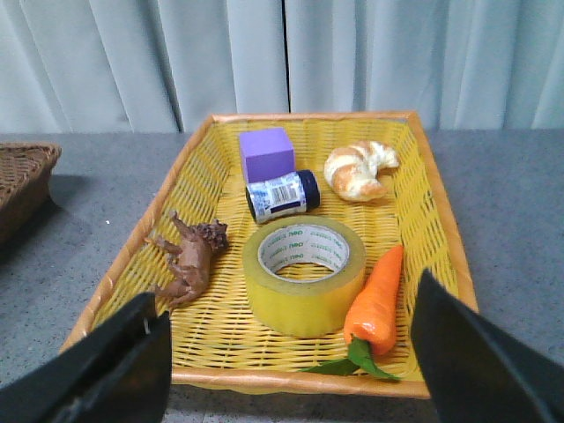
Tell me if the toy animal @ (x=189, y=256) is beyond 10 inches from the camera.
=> yes
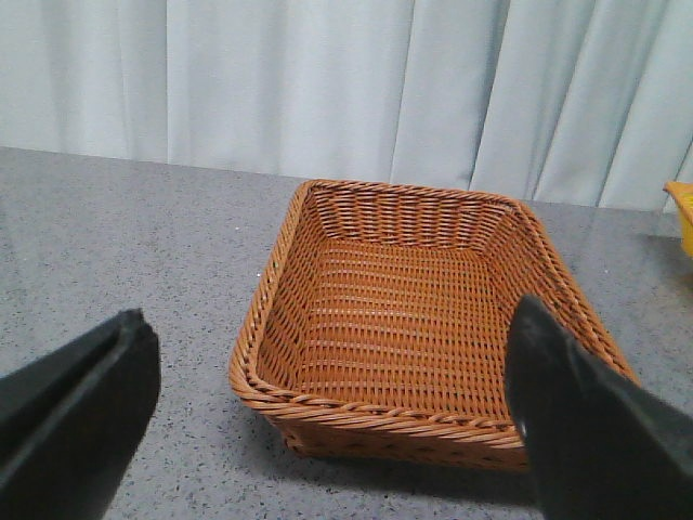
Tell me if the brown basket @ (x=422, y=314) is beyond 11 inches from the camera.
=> yes
